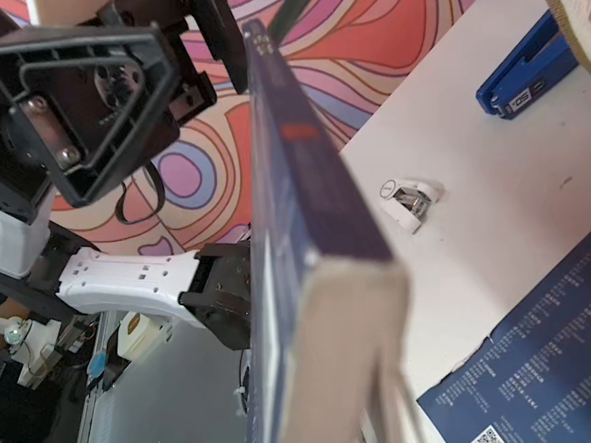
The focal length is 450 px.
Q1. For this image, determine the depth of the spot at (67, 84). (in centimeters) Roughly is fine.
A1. 20 cm

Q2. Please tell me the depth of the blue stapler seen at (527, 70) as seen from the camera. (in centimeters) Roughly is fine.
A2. 45 cm

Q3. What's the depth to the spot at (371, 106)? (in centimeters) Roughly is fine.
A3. 74 cm

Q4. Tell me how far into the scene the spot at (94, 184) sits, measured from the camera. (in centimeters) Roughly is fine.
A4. 21 cm

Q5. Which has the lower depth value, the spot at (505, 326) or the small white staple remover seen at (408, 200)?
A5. The spot at (505, 326)

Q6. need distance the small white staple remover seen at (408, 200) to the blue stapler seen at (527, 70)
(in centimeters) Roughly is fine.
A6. 16 cm

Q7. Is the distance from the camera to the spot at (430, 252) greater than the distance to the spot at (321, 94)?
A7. No

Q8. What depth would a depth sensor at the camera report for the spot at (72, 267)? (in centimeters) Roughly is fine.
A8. 51 cm

